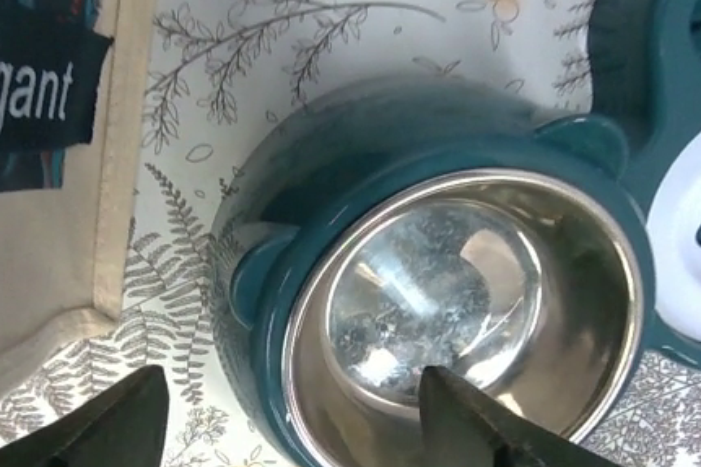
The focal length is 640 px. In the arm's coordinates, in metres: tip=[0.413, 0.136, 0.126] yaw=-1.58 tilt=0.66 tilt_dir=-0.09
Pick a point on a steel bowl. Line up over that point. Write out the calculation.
Steel bowl: at (496, 275)
Where the gripper would land: (281, 340)
Error right in the image: about 0.077 m
Error up in the image: about 0.013 m
Image right, in the arm's axes = (cos(yaw), sin(yaw)) = (cos(-1.58), sin(-1.58)) = (-0.009, -1.000)
Image up, in the arm's axes = (-sin(yaw), cos(yaw)) = (1.000, -0.009)
Move = error right * image right + error up * image up = 0.077 * (-0.009, -1.000) + 0.013 * (1.000, -0.009) = (0.012, -0.077) m
Goal = tip + move = (0.413, 0.136) + (0.012, -0.077) = (0.425, 0.059) m
Length of the move = sqrt(0.012^2 + (-0.077)^2) = 0.078 m
Lined up to begin with (within 0.02 m)? 0.078 >= 0.02, so no
